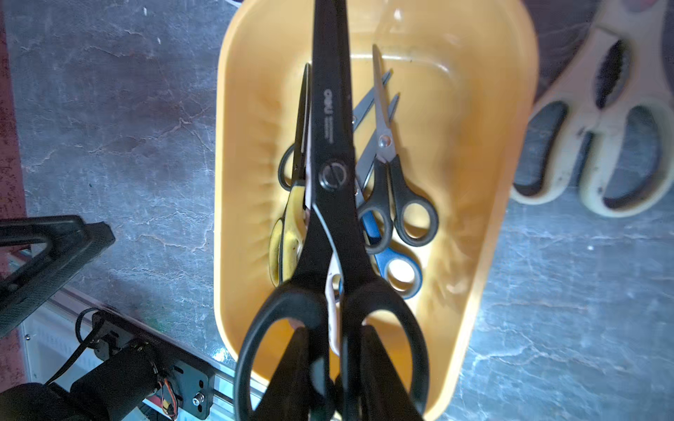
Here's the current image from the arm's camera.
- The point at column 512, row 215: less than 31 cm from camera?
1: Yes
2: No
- 1
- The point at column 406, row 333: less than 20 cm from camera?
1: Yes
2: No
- 1
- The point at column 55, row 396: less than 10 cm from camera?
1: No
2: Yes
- 1
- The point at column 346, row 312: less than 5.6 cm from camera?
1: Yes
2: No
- 2
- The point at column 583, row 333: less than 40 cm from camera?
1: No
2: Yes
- 2
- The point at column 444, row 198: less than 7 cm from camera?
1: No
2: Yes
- 1
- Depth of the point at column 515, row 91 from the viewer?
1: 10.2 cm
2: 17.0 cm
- 1
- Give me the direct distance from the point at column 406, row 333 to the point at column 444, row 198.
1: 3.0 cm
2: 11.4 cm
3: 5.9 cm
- 2
